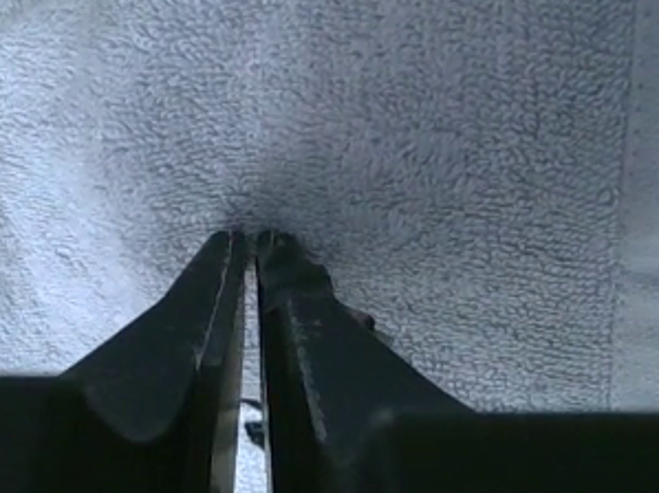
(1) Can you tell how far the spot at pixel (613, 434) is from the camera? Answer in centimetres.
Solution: I'd say 4 centimetres.
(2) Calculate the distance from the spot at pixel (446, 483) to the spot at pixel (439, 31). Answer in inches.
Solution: That's roughly 4 inches.
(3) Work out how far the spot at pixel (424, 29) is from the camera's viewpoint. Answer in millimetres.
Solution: 116 millimetres, roughly.
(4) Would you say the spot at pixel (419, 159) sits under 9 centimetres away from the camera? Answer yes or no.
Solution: no
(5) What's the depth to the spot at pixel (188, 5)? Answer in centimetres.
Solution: Roughly 13 centimetres.
